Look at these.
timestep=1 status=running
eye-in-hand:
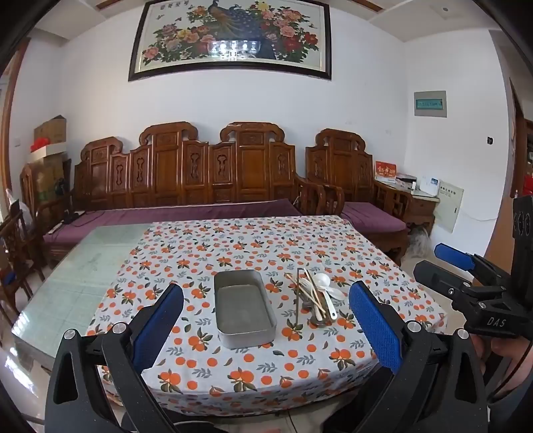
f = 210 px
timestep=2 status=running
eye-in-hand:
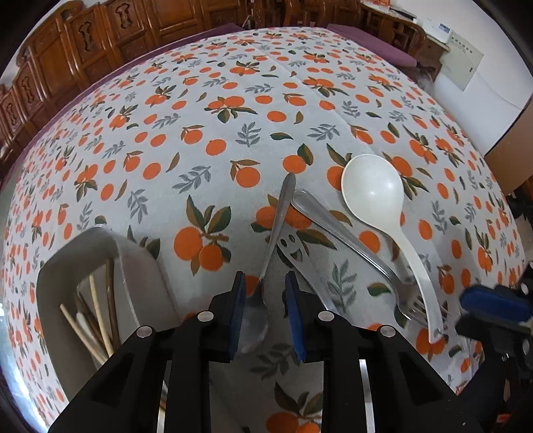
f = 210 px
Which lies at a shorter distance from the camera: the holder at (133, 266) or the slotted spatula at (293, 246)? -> the holder
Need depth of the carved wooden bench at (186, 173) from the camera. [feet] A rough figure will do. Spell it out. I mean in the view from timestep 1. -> five feet
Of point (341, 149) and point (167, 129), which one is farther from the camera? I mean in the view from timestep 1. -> point (341, 149)
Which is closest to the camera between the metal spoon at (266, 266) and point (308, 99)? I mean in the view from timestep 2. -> the metal spoon at (266, 266)
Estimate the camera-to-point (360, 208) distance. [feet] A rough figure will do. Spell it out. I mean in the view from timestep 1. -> five feet
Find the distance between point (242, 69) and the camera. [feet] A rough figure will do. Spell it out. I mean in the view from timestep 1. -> four feet
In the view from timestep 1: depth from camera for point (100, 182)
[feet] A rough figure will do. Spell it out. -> four feet
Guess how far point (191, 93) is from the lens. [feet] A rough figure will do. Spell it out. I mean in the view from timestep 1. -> four feet
